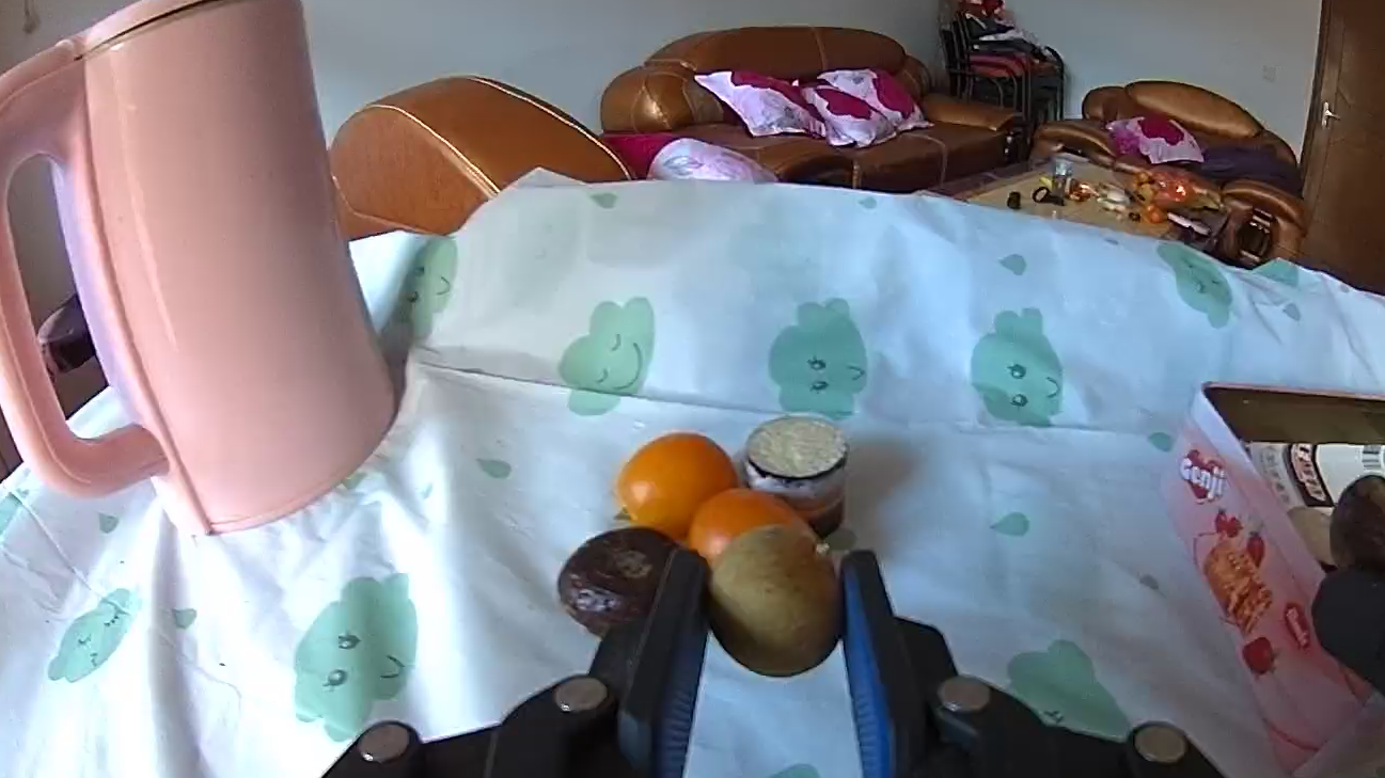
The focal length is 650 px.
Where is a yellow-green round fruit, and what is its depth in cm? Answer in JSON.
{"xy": [770, 584], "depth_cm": 10.6}
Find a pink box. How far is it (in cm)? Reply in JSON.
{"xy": [1221, 497], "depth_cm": 19.0}
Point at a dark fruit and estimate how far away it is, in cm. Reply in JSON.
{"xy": [610, 580], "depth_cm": 17.4}
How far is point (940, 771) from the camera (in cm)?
7.0
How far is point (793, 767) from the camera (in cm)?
14.9
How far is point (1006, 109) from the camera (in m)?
3.253
